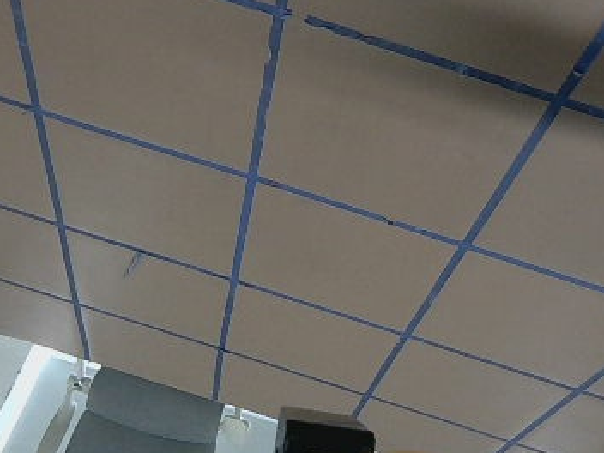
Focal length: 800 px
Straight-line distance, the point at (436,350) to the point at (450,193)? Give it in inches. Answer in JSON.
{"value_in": 13.8}

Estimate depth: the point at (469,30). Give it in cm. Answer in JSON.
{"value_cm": 61.0}

